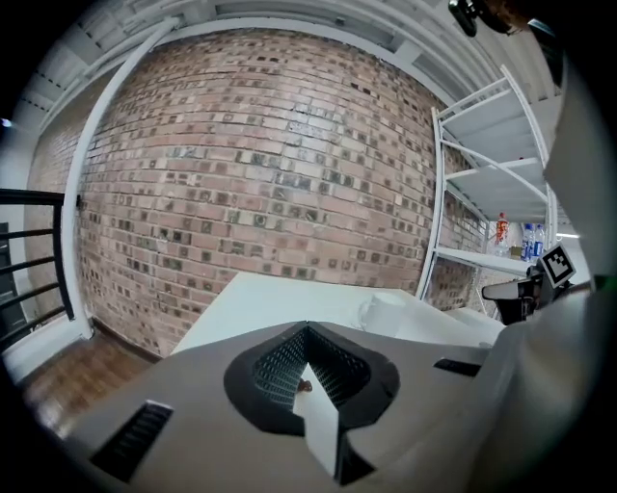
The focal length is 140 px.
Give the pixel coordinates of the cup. <397, 314>
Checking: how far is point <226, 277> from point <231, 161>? About 467 mm, straight-line.
